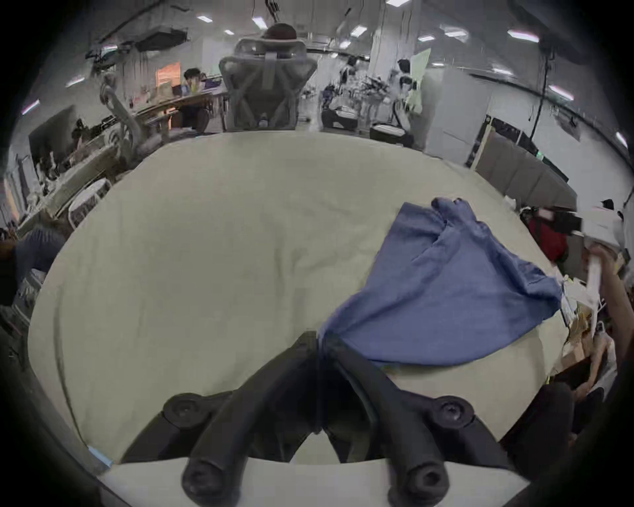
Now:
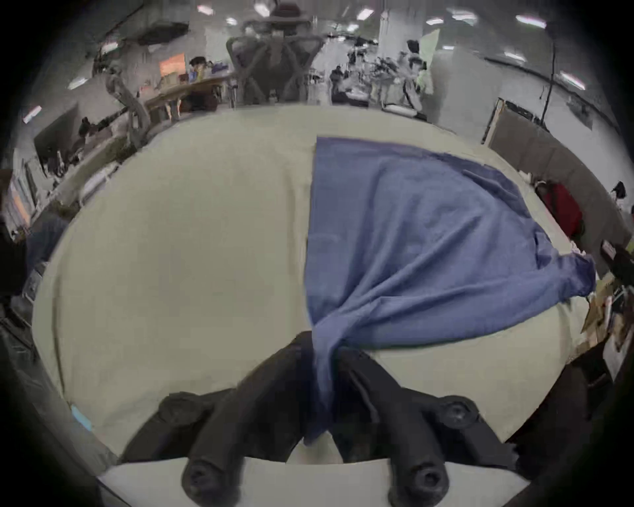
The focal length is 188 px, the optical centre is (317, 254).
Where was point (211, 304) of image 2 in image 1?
[220, 379]
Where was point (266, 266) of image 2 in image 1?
[265, 345]
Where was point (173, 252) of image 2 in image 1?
[174, 322]
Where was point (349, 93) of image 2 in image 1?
[339, 111]
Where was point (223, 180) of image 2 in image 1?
[214, 237]
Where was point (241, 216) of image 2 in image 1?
[236, 289]
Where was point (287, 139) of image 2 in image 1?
[277, 182]
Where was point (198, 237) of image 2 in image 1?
[197, 309]
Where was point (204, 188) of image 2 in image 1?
[196, 246]
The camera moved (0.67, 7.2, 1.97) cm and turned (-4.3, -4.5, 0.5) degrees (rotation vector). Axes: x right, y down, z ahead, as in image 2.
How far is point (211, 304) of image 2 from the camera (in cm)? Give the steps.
In image 1: (220, 379)
Lens distortion: too large to triangulate
Depth by eye ≈ 14.1 cm
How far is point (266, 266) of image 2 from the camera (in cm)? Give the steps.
In image 1: (265, 345)
Lens distortion: too large to triangulate
Depth by eye ≈ 16.8 cm
